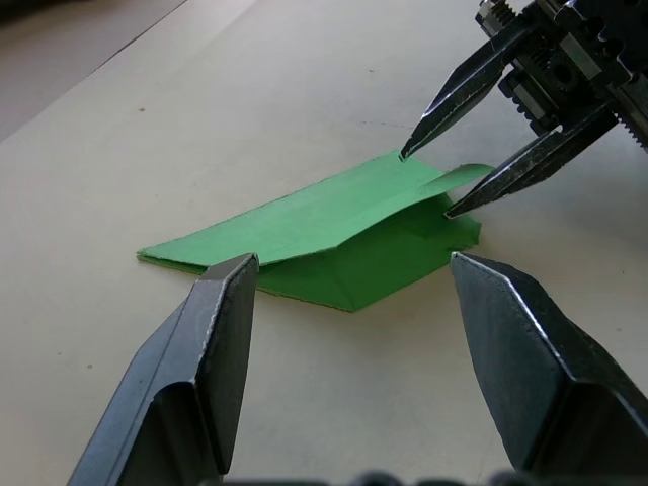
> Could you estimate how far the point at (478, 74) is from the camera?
approx. 15.6 centimetres
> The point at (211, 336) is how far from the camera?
approx. 6.3 centimetres
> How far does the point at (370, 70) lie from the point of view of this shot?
approx. 26.1 centimetres
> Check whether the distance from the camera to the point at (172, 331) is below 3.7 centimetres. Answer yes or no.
no
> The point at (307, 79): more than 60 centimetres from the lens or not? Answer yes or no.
no
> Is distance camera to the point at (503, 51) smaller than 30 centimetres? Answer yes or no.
yes
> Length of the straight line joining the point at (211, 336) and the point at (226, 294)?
approx. 1.0 centimetres
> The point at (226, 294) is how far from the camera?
approx. 7.2 centimetres
